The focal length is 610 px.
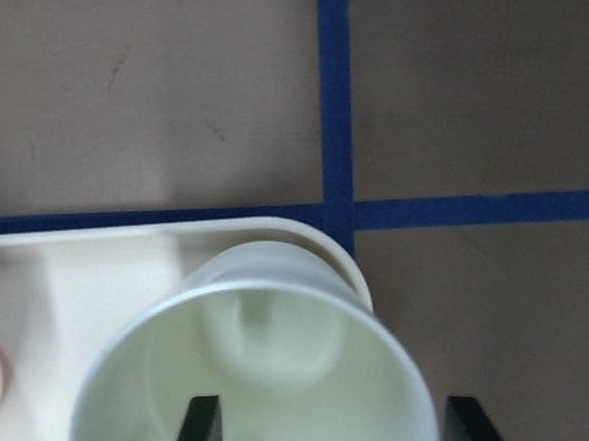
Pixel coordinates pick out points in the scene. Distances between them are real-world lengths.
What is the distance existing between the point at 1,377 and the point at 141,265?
0.063m

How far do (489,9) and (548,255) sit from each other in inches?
3.31

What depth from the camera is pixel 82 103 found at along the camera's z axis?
19.7 cm

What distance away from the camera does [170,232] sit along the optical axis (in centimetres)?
20.3

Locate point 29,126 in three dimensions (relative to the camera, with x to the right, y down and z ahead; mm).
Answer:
(-86, -31, 198)

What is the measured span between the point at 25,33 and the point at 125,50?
0.105 feet

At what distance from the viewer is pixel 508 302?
0.693 ft

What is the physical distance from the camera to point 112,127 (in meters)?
0.199

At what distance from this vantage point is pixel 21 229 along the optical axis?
0.675 feet

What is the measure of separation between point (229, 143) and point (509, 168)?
0.305 ft

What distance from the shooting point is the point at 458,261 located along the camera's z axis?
208 mm

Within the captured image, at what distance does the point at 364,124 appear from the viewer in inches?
7.83

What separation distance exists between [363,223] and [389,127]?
0.033 meters

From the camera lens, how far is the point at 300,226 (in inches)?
7.77

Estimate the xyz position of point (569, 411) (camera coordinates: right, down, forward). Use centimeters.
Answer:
(9.9, 6.8, 21.9)

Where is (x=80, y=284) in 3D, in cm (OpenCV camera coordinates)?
(-7.2, 2.2, 20.7)

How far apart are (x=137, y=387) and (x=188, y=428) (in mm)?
43

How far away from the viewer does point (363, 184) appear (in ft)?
0.665
